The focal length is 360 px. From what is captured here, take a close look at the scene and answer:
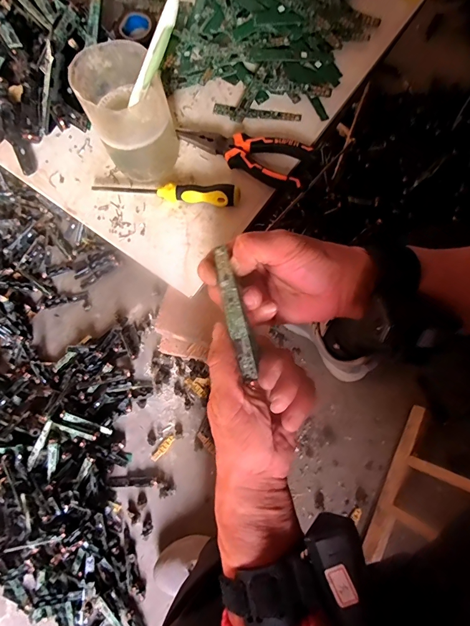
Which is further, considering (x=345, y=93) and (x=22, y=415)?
(x=22, y=415)

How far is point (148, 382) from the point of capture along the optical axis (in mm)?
768

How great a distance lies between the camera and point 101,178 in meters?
0.40

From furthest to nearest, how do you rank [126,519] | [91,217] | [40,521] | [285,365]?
[126,519] > [40,521] > [91,217] > [285,365]

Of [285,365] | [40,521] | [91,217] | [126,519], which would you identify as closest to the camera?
[285,365]

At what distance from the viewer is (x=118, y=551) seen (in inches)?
26.71

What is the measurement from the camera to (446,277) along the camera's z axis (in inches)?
10.94

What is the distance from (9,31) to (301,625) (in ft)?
2.02

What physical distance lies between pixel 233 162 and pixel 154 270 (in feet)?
0.47

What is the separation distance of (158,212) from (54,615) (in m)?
0.73

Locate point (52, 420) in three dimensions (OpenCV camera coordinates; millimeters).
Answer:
(-351, 208, 696)

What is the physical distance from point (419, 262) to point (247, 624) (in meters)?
0.28

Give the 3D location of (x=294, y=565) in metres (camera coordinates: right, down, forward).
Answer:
(0.040, 0.170, 0.243)

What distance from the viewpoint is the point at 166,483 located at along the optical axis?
2.320ft

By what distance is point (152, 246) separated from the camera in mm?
371

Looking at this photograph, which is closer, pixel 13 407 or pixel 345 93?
pixel 345 93

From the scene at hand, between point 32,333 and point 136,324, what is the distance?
22.8 centimetres

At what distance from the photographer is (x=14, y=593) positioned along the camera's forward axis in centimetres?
65.1

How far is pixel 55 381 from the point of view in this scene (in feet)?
2.44

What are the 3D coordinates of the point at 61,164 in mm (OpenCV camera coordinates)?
(-192, -164, 400)

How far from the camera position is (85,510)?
65.1 centimetres

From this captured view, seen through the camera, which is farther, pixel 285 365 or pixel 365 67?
pixel 365 67

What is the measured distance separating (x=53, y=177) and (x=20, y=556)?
66.2cm
